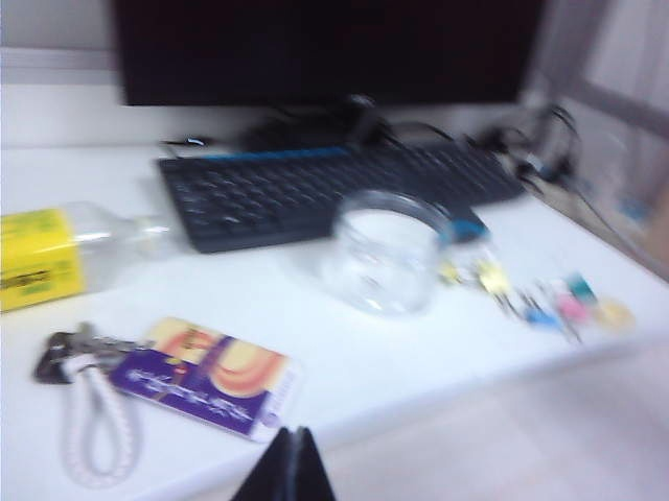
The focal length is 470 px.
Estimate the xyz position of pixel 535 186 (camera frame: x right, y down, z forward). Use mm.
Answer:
(315, -107, 780)

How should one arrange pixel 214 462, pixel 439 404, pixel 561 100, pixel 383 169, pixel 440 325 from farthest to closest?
pixel 561 100, pixel 383 169, pixel 440 325, pixel 439 404, pixel 214 462

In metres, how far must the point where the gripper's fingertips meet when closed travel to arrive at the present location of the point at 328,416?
0.23

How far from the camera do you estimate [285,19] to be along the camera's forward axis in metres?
0.50

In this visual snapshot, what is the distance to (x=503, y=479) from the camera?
1.170 ft

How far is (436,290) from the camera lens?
44.2cm

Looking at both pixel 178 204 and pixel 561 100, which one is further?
pixel 561 100

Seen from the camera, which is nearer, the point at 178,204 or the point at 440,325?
the point at 440,325

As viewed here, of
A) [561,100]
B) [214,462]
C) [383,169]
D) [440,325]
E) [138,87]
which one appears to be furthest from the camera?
[561,100]

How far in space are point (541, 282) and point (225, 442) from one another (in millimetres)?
347

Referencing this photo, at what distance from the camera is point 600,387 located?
1.492 feet

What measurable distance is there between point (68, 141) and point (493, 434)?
549 mm

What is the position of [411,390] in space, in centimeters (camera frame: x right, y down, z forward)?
(4.8, 10.0, 33.9)

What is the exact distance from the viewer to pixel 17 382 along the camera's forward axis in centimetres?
28.8

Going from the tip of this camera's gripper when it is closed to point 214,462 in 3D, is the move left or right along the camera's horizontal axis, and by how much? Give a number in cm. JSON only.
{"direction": "left", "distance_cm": 6.3}

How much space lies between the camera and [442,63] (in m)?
0.62

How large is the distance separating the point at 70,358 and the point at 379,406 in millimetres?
197

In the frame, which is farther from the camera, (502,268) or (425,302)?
(502,268)

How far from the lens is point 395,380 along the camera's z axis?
34.4 centimetres

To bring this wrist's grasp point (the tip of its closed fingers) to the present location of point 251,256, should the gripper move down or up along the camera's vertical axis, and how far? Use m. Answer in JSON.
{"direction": "up", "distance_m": 0.034}

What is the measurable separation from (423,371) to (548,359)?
121mm

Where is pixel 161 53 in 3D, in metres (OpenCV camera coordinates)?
(-0.179, -0.195, 0.468)

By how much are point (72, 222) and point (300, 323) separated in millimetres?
179

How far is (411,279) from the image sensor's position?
40.2cm

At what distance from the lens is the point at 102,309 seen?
35.1 centimetres

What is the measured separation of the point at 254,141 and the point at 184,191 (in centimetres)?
15.2

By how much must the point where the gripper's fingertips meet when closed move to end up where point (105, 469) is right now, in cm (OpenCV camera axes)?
(-11.8, 7.8, 15.9)
